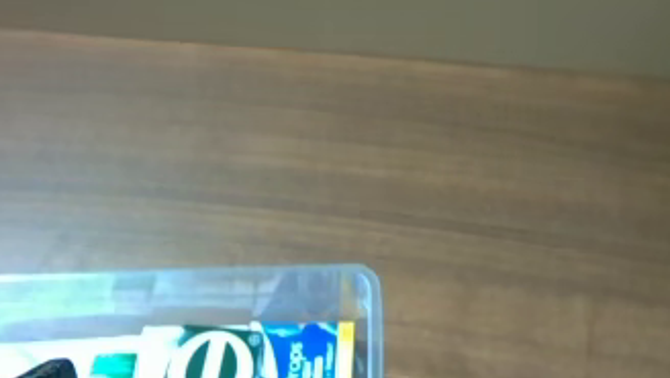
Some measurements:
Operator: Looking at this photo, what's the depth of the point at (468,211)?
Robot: 616 mm
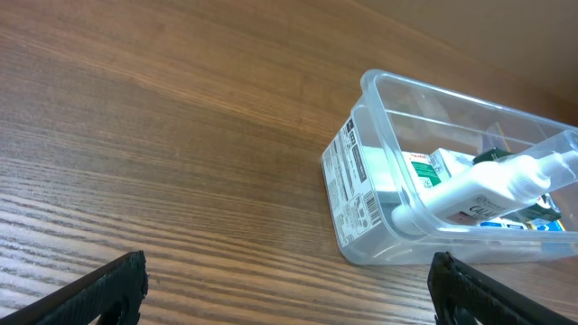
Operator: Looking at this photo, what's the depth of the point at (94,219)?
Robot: 184 mm
